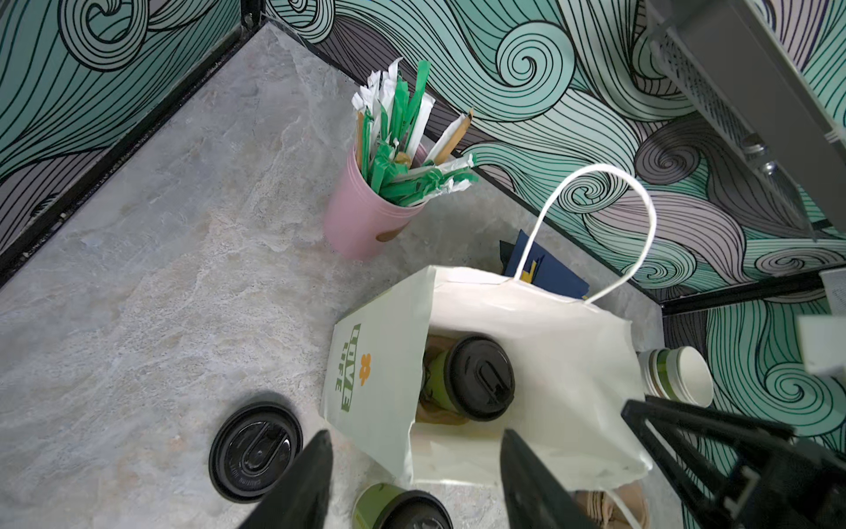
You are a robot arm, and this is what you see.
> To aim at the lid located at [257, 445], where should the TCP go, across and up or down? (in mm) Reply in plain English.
Shift it 163 mm left and 200 mm down.
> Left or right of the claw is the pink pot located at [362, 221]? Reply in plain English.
Hmm, left.
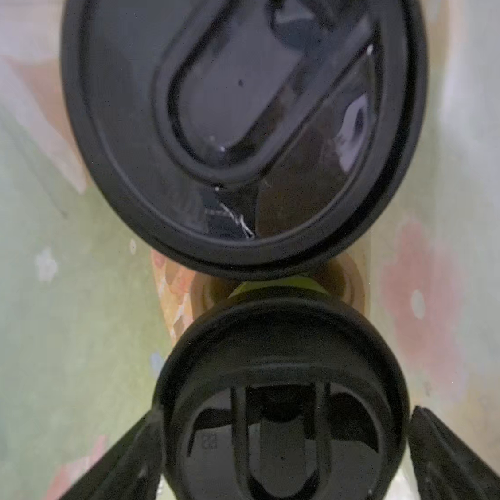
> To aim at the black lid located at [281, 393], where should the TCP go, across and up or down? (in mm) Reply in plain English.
Shift it 0 mm left and 18 mm up.
